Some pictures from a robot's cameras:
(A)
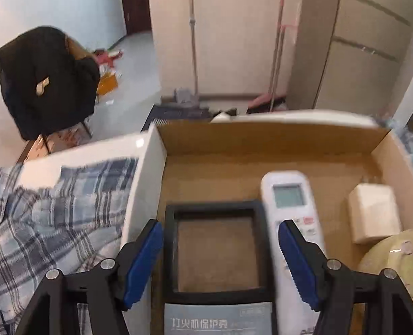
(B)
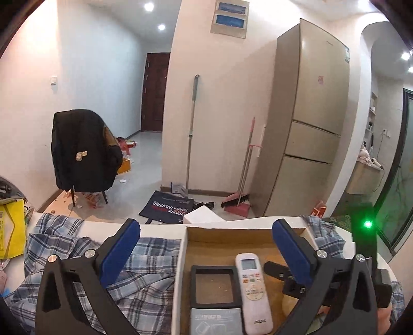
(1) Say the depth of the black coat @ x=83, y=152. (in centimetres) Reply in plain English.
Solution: I'd say 91.2 cm.
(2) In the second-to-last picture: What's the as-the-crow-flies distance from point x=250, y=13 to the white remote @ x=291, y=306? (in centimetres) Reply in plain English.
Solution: My estimate is 138.6 cm.
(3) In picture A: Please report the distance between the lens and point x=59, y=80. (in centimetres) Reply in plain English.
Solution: I'd estimate 84.3 cm.
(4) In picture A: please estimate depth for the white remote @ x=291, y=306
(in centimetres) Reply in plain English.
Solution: It's roughly 10.1 cm from the lens.
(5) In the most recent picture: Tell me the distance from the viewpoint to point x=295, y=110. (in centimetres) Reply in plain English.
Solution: It's roughly 86.7 cm from the lens.
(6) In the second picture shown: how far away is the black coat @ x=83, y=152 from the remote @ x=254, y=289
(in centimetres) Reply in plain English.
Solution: Around 127.7 cm, point to point.
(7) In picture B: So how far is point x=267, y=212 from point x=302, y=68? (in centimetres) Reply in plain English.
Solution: I'd say 115.3 cm.
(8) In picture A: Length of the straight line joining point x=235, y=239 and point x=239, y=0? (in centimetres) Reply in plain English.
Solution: approx 133.0 cm
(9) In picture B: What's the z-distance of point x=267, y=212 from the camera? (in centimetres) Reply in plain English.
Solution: It's 123.5 cm away.
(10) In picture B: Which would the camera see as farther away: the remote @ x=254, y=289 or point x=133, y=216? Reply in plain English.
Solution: It's point x=133, y=216.
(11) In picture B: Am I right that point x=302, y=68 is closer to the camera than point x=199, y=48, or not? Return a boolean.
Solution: True
